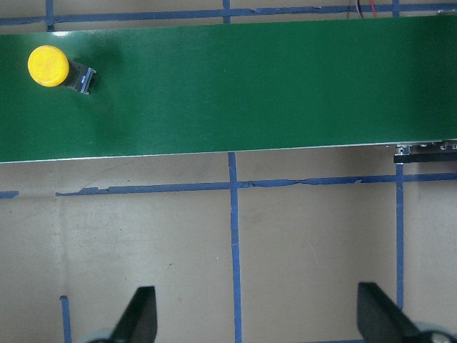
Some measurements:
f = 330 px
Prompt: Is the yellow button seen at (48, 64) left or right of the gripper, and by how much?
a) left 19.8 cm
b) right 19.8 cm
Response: a

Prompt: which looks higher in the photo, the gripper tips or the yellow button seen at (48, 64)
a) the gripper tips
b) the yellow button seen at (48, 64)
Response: b

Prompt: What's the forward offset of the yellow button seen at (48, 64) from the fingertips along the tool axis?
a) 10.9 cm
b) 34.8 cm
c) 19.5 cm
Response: c

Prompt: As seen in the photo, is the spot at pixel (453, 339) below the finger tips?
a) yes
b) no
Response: a

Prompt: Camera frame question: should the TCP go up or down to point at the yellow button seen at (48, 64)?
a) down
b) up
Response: b

